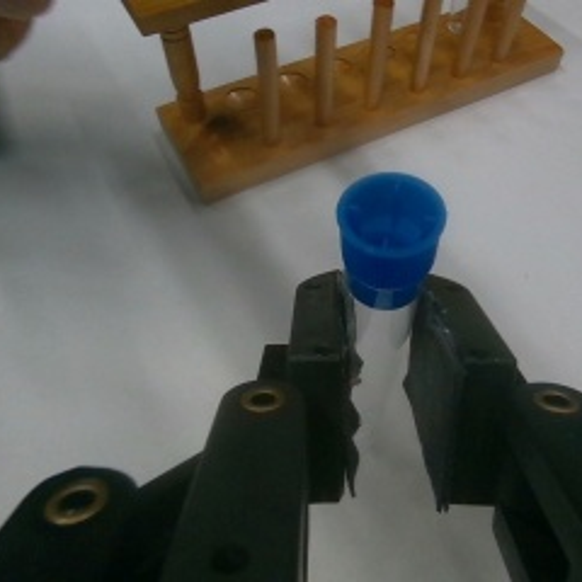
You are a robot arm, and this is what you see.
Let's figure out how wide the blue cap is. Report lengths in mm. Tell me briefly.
Around 12 millimeters, I'd say.
